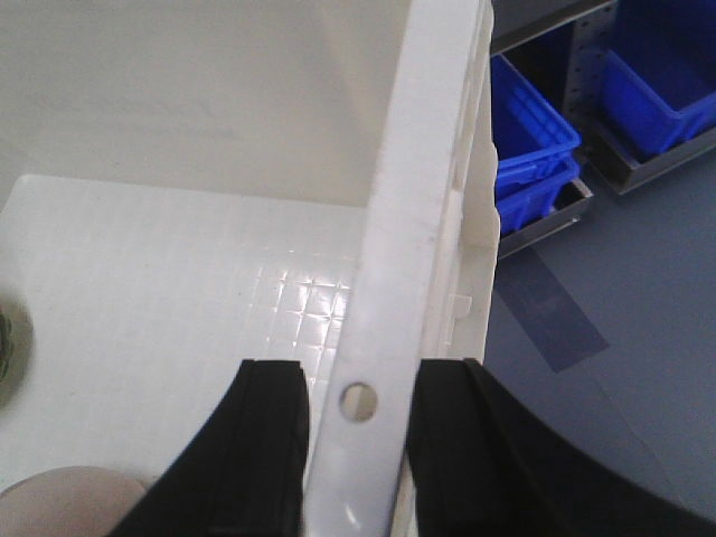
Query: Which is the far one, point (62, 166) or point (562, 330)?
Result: Point (562, 330)
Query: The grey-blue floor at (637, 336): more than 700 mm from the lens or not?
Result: Yep
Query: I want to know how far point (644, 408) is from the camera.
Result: Approximately 1119 mm
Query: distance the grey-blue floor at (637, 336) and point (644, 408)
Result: Approximately 148 mm
